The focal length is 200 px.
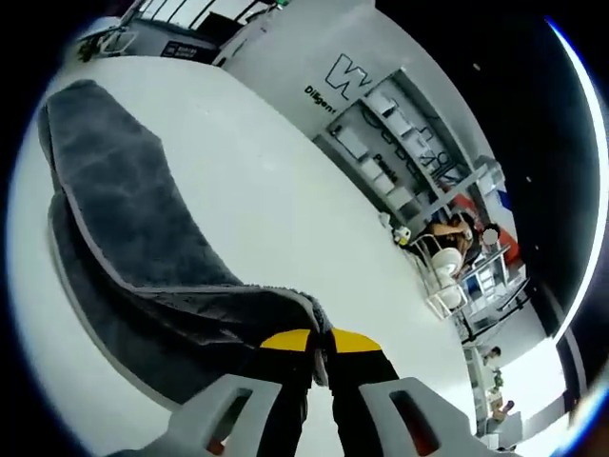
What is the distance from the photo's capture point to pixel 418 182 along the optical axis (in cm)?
255.1

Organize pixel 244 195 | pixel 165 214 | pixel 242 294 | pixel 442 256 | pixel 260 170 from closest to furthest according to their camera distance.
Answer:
pixel 242 294 → pixel 165 214 → pixel 244 195 → pixel 260 170 → pixel 442 256

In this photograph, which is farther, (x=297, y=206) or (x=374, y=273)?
(x=374, y=273)

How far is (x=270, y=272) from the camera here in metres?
0.274

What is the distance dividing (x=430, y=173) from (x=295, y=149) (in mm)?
2522

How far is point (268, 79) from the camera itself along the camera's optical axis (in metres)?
1.990

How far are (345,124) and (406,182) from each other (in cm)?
119.4

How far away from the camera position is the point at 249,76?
1.939 metres

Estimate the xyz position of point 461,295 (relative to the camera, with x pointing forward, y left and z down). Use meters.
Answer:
(0.788, -0.723, 0.291)

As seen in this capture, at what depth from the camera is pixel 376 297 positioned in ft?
1.526

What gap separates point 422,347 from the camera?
1.667ft

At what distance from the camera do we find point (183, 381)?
0.106 meters

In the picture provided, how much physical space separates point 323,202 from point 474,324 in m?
1.872

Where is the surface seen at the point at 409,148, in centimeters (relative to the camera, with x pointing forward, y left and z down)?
(195.1, -105.6, -101.5)

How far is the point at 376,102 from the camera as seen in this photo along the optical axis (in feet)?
5.686

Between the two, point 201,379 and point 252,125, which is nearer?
point 201,379

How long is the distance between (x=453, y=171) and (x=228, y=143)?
3.039 meters

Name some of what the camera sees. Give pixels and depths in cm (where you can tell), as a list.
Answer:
- table (285,189): 44.4 cm
- towel (125,219)
